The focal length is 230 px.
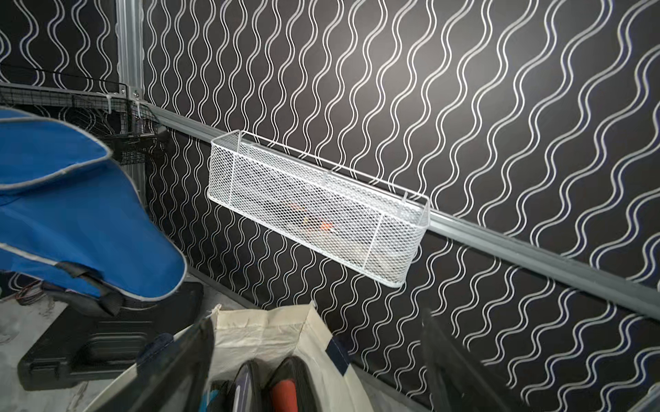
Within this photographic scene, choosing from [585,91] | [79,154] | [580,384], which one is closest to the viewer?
[79,154]

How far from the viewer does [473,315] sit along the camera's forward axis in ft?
1.523

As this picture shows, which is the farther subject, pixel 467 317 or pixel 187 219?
pixel 187 219

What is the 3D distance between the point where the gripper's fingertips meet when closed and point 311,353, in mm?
303

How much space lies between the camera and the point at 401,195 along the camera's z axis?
45.8 centimetres

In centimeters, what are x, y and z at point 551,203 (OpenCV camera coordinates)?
(37.4, 0.1, 37.5)

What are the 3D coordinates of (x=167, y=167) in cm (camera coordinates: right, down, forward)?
(-45.7, -9.9, 68.5)

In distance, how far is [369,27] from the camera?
0.415 metres

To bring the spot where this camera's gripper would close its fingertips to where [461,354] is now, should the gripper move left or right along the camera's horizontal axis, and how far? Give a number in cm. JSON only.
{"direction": "right", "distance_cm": 4.5}

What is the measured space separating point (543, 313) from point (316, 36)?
2.113 ft

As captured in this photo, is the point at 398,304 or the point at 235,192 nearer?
the point at 235,192

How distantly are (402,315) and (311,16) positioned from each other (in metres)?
0.614

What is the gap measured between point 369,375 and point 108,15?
0.980 meters

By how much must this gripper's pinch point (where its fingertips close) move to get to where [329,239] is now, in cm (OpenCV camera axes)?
(1.3, 0.6, 29.1)

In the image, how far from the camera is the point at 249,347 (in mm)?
343

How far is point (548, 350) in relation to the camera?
1.403 feet

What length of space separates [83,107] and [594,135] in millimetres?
947

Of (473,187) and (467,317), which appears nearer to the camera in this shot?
(473,187)

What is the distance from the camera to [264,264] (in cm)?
63.4

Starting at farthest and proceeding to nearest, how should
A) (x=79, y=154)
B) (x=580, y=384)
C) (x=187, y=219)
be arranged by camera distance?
1. (x=187, y=219)
2. (x=580, y=384)
3. (x=79, y=154)

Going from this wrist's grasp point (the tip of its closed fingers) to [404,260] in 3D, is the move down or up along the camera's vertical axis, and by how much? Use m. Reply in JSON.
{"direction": "down", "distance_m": 0.030}

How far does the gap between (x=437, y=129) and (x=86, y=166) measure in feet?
1.712

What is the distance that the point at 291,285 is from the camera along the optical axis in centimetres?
61.6

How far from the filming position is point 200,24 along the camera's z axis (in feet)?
1.745

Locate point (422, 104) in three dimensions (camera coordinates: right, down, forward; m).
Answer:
(0.180, -0.163, 0.410)

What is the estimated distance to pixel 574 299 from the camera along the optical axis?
1.300 ft

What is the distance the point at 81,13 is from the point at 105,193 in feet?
1.491
